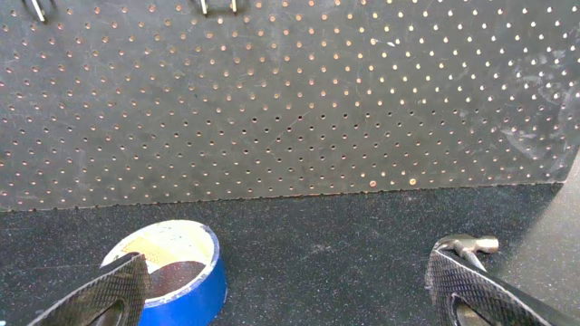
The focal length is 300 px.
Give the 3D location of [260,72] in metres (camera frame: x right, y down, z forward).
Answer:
(-0.029, -0.096, 0.305)

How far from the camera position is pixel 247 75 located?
1.006 ft

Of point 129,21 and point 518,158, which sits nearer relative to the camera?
point 129,21

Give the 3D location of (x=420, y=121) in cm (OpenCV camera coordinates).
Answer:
(14.8, -4.9, 33.0)

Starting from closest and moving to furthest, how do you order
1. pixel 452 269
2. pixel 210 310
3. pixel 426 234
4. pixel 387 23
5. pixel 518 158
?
pixel 452 269
pixel 210 310
pixel 387 23
pixel 426 234
pixel 518 158

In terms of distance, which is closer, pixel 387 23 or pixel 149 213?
pixel 387 23

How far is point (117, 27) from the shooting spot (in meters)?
0.290

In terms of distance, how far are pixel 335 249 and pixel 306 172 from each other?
0.100 metres

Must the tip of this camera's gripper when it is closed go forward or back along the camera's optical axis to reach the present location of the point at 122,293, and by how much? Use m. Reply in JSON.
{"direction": "back", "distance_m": 0.017}

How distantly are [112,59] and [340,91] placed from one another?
23.8 cm

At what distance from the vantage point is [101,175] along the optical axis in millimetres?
358

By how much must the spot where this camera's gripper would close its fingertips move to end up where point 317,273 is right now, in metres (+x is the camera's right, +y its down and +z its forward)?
(0.027, 0.069, 0.176)

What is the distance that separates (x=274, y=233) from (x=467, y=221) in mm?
212

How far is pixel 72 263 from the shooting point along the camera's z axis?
0.297 metres

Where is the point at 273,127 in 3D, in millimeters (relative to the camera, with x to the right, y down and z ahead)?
(-17, -43, 332)

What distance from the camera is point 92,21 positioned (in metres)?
0.288

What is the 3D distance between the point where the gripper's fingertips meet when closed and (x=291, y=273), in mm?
191

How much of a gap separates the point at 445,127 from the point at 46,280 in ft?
1.434

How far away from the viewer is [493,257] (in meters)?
0.280

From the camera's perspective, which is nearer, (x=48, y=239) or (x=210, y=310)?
(x=210, y=310)

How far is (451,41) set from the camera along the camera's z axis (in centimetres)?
29.4

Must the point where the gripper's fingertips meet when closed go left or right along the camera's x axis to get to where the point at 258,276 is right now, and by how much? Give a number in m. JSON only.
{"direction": "left", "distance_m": 0.028}

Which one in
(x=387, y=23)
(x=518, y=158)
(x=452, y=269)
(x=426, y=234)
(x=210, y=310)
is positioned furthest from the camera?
(x=518, y=158)

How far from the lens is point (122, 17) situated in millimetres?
286

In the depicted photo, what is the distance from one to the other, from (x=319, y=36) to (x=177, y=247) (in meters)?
0.248

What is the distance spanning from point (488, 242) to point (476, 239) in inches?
0.41

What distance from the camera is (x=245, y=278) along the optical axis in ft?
0.900
